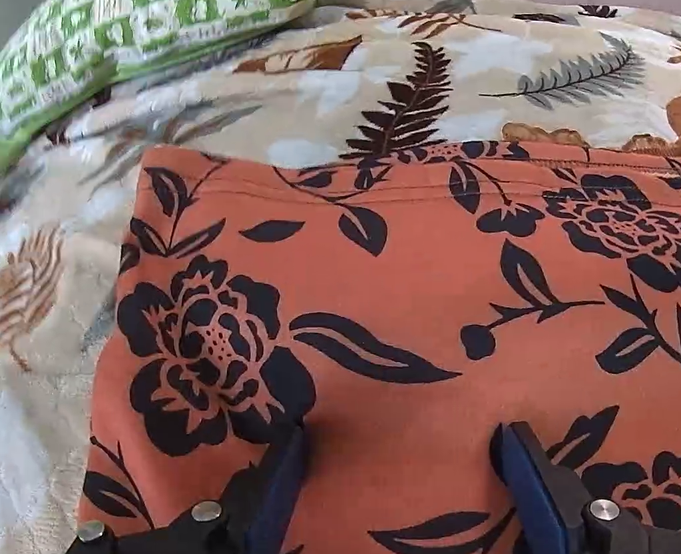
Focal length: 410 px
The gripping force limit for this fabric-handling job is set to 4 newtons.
### What's the z-distance of the point at x=437, y=9 from the camera? In mm, please.
409

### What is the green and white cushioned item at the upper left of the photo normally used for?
It is a pillow, which is normally used to support the head while resting or sleeping.

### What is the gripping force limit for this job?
The gripping force limit is 4 newtons.

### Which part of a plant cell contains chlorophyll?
The chloroplast

### Estimate the real-world distance between the point at x=393, y=542 and the green-and-white checked pillow @ x=150, y=27. In mm, please.
472

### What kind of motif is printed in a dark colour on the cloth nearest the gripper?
Flowers and leaves

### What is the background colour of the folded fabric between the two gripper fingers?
The background of the fabric is a rusty orange colour.

